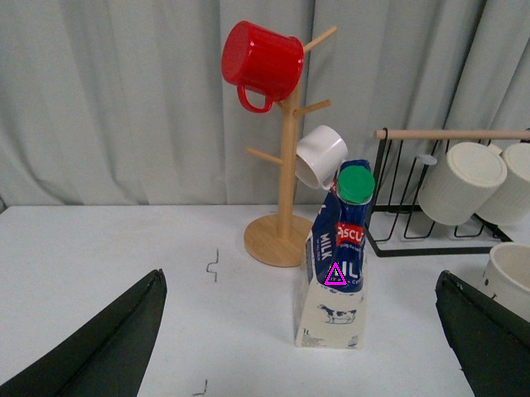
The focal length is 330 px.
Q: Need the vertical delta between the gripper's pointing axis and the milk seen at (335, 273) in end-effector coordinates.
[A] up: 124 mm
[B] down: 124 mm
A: B
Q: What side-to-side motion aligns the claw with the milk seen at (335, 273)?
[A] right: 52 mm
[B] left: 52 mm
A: A
